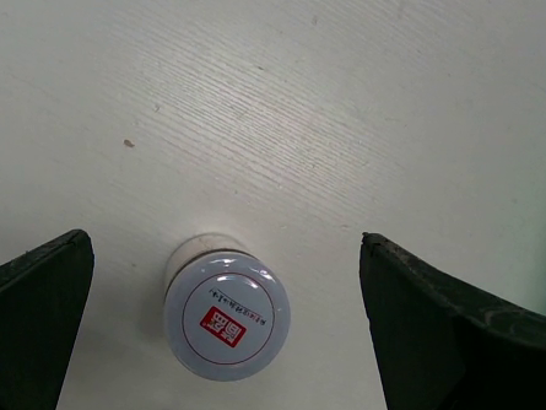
Query: I'd like the distance from the camera to the red-marked-lid jar at 227,322.
Result: 23.0 cm
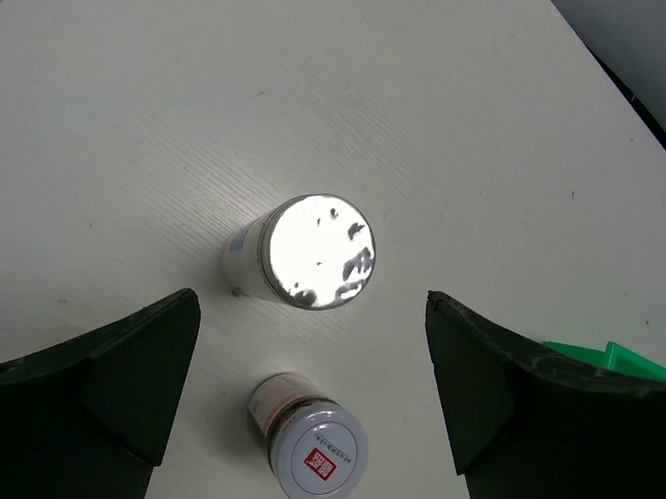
Query: I'd like the distance from the camera to the point at 53,397.
Result: 7.1 cm
